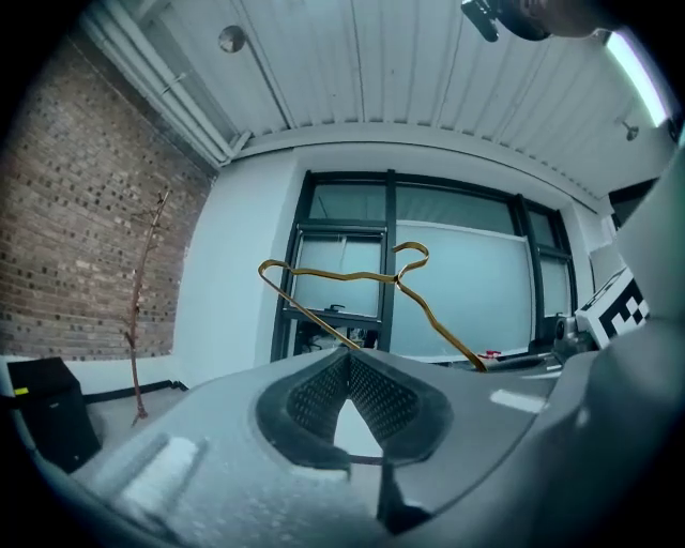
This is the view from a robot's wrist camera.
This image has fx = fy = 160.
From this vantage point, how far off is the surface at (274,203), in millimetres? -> 1260 millimetres
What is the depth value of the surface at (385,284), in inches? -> 49 inches
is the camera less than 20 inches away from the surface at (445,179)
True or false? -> false
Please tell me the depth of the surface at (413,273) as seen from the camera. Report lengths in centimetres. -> 129 centimetres
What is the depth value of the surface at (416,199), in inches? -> 59 inches
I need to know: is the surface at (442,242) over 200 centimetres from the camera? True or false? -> false
